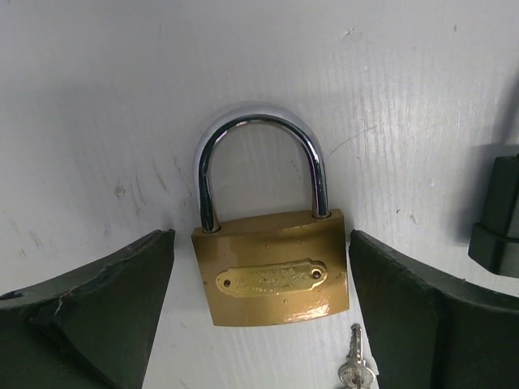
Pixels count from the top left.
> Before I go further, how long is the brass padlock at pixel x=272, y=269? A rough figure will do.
10 cm, roughly.
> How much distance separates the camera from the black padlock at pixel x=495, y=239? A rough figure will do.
Its depth is about 13 cm.
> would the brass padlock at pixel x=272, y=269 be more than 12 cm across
No.
